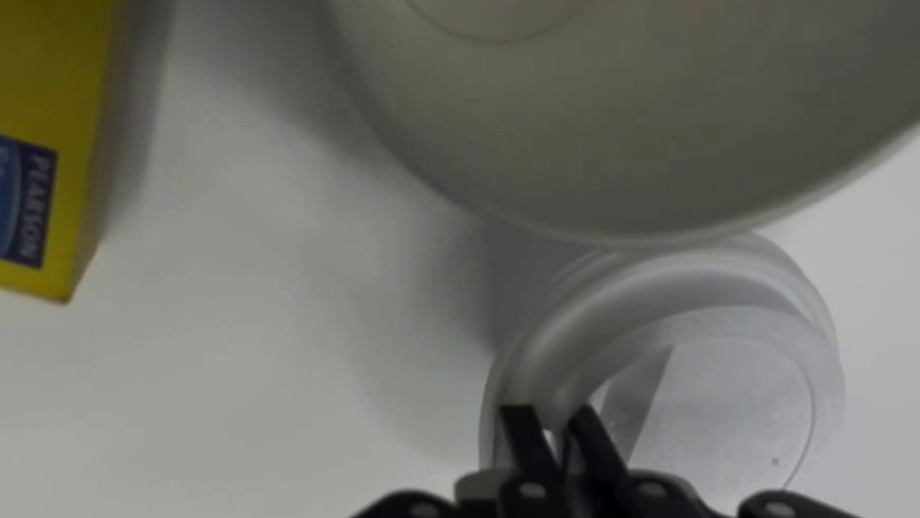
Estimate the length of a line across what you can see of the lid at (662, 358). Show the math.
True size ≈ 7.4 cm
Endpoints: (520, 333), (843, 390)
Size in the image = √((843 - 520)² + (390 - 333)²) = 328 px
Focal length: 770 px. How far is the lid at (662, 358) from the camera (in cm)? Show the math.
Depth = focal length × true size / size in the image = 770 × 7.4 / 328 = 17.4 cm
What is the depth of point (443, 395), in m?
0.243
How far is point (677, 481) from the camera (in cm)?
13.2
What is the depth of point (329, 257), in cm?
21.6
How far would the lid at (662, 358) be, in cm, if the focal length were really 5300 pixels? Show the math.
Depth = focal length × true size / size in the image = 5300 × 7.4 / 328 = 119.6 cm
